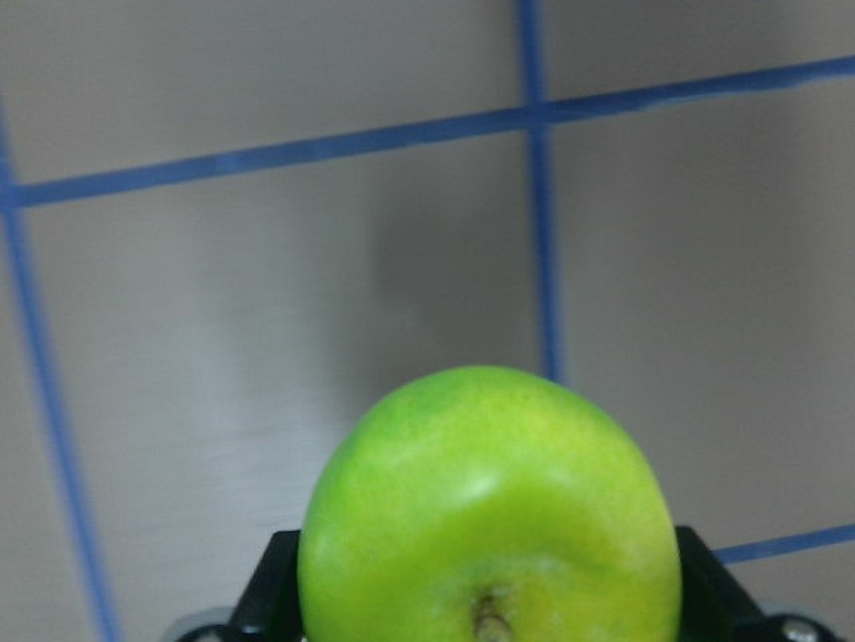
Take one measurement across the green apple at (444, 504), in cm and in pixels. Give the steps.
Physical size ≈ 7.6 cm
Edge pixels: (310, 504), (664, 504)
Size in the image = 664 - 310 = 354 px
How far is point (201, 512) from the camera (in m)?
0.310
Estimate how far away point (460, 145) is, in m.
0.283
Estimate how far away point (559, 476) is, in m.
0.118
